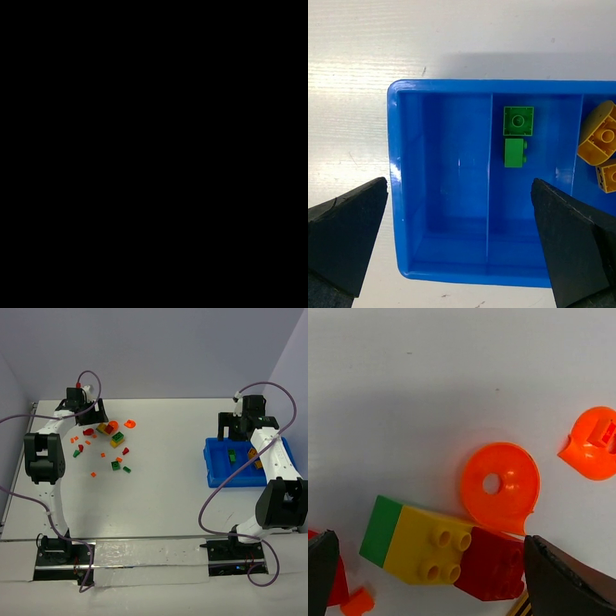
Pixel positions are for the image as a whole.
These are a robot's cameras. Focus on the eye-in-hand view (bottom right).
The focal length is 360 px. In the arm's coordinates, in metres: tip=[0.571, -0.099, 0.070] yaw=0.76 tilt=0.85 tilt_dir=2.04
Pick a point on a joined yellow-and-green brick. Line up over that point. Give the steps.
Joined yellow-and-green brick: pixel (417, 545)
Going straight down, the gripper lands at: (423, 535)
Gap right in the picture ≈ -0.003 m
Gap up in the picture ≈ -0.004 m
Picture right, in the arm's axes = (cos(yaw), sin(yaw)) = (cos(0.76), sin(0.76)) = (0.725, 0.689)
Picture up, in the arm's axes = (-sin(yaw), cos(yaw)) = (-0.689, 0.725)
Move = gap right · picture right + gap up · picture up = -0.003 · (0.725, 0.689) + (-0.004) · (-0.689, 0.725) = (0.001, -0.005) m
New position = tip + move = (0.571, -0.099) + (0.001, -0.005) = (0.572, -0.104) m
Distance to move = √(0.001² + (-0.005)²) = 0.005 m
Already lined up (within 0.02 m)? 0.005 < 0.02, so yes
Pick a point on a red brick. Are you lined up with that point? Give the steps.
Red brick: pixel (492, 565)
Going straight down, the gripper lands at: (423, 535)
Gap right in the picture ≈ 0.034 m
Gap up in the picture ≈ -0.016 m
Picture right, in the arm's axes = (cos(yaw), sin(yaw)) = (cos(0.76), sin(0.76)) = (0.725, 0.689)
Picture up, in the arm's axes = (-sin(yaw), cos(yaw)) = (-0.689, 0.725)
Move = gap right · picture right + gap up · picture up = 0.034 · (0.725, 0.689) + (-0.016) · (-0.689, 0.725) = (0.036, 0.012) m
New position = tip + move = (0.571, -0.099) + (0.036, 0.012) = (0.607, -0.087) m
Distance to move = √(0.036² + 0.012²) = 0.038 m
Lined up (within 0.02 m)? 0.038 ≥ 0.02, so no
